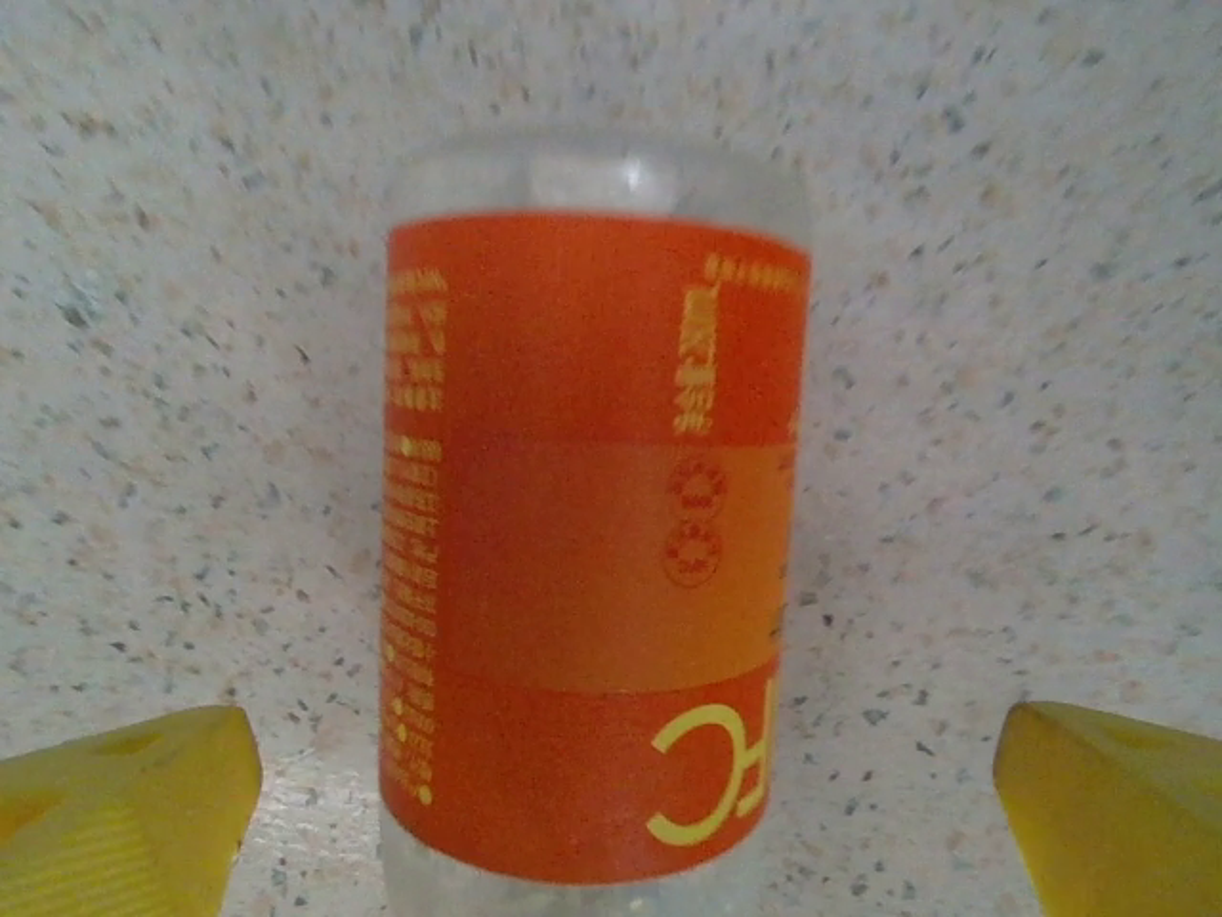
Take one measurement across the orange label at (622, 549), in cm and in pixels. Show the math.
Physical size ≈ 5.0 cm
Edges: (384, 542), (784, 555)
Apparent size = √((784 - 384)² + (555 - 542)²) = 400 px
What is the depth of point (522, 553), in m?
0.082
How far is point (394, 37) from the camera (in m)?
0.137
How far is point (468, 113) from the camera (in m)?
0.137
